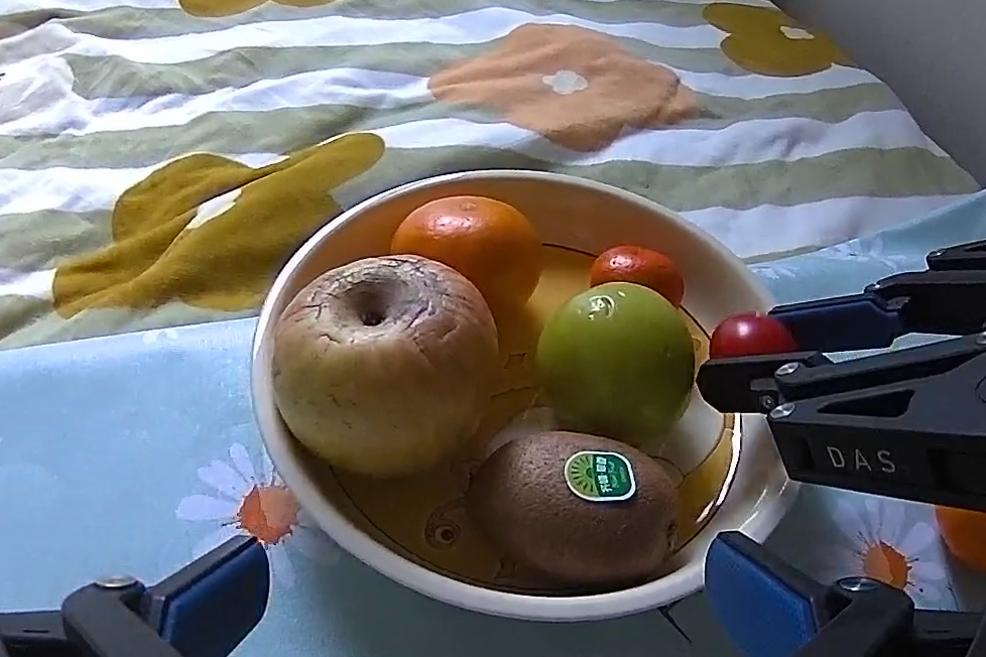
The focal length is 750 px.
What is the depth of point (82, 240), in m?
0.599
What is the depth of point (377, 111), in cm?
73.2
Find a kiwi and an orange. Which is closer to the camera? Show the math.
Kiwi: at (585, 510), depth ≈ 21.4 cm
Orange: at (478, 237), depth ≈ 27.4 cm
Compare the depths: 21.4 < 27.4
Answer: kiwi
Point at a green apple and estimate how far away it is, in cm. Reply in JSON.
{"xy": [612, 351], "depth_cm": 24.2}
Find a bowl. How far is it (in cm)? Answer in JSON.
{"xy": [405, 528], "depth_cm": 24.0}
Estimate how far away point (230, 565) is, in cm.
13.0
